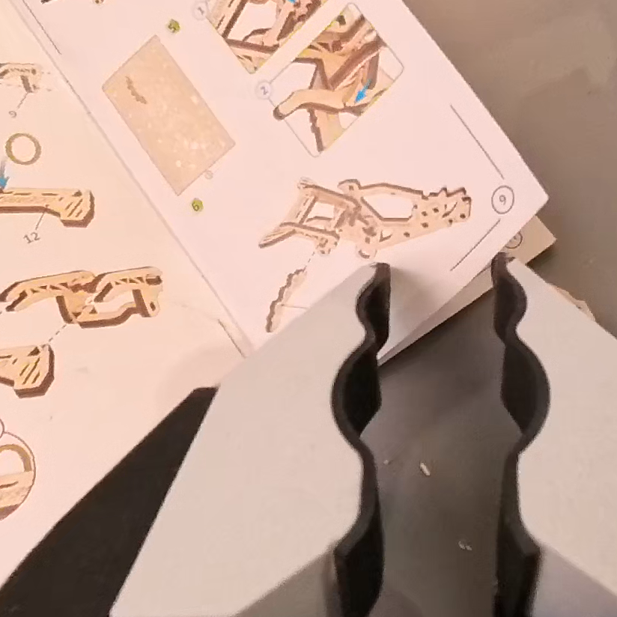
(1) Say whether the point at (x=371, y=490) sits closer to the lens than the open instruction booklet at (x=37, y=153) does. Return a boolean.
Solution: True
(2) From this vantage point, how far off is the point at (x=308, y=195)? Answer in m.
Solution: 0.167
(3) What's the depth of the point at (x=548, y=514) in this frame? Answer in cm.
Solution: 6.8
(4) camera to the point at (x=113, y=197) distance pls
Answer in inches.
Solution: 7.1
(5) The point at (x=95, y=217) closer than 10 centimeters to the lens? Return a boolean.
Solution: False
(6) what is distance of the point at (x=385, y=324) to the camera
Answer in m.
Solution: 0.128
